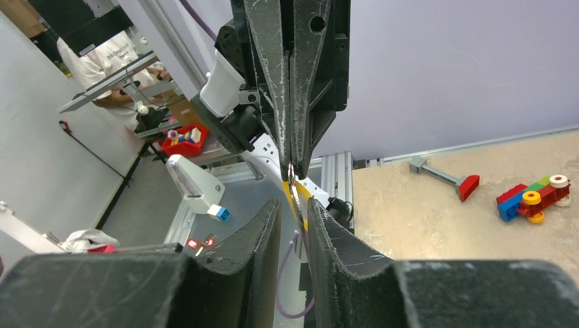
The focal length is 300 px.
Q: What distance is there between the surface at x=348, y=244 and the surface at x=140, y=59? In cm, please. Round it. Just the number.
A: 117
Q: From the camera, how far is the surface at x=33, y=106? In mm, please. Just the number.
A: 2208
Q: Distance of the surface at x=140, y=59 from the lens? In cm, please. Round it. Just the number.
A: 103
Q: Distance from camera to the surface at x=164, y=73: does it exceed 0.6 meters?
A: yep
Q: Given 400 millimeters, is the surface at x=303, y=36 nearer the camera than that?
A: yep
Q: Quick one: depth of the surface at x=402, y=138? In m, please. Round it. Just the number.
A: 0.83
